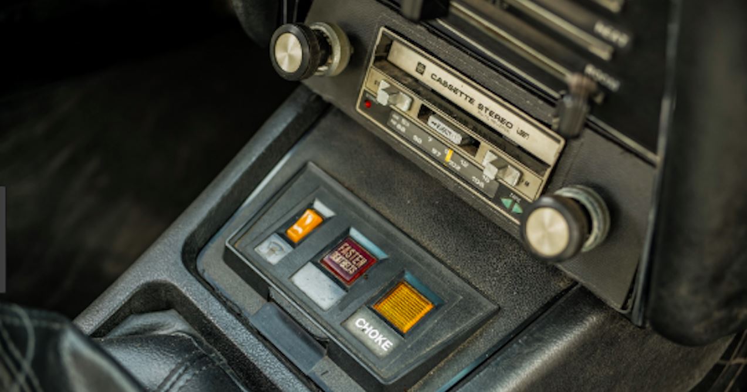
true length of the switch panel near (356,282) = 11 centimeters
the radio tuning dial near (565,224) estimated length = 4 centimeters
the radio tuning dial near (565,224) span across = 3 centimeters
